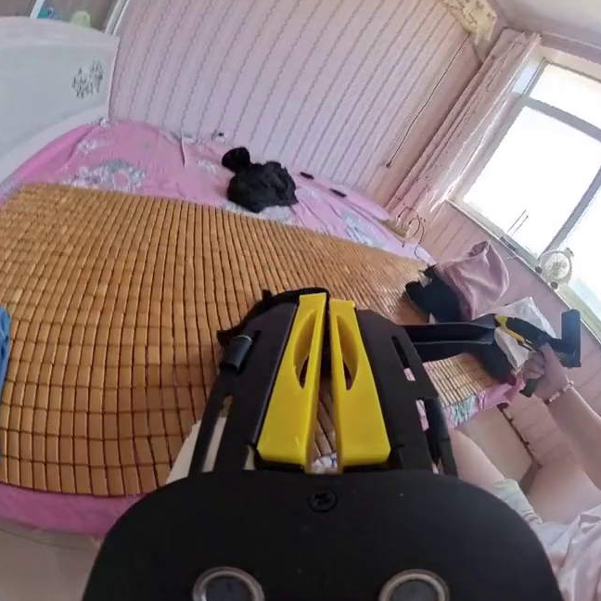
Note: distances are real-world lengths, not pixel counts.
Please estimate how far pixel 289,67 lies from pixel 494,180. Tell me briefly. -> Approximately 2.03 meters.
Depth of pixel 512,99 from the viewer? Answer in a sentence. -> I'd say 1.47 meters.
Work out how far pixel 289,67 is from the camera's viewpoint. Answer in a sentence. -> I'd estimate 1.45 meters.
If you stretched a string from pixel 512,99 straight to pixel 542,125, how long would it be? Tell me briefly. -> About 0.39 meters, straight-line.
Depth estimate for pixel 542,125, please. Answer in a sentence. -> Its depth is about 1.36 meters.
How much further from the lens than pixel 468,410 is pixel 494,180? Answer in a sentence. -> Pixel 494,180 is farther by 1.14 meters.
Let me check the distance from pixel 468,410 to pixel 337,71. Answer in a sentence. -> I get 2.30 meters.
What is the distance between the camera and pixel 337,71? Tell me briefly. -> 1.53 meters.
